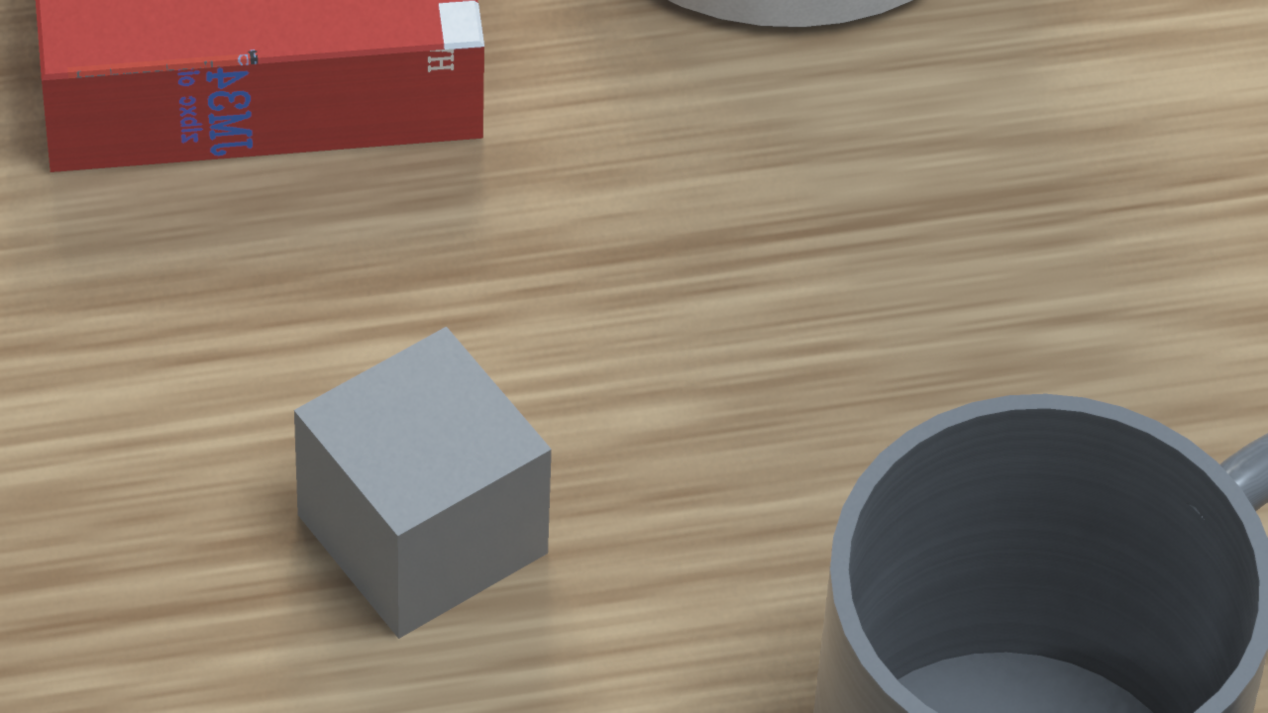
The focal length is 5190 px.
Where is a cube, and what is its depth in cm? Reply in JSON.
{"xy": [422, 481], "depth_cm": 90.8}
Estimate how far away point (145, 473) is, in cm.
94.7
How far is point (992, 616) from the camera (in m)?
0.915
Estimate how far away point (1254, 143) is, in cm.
100.1
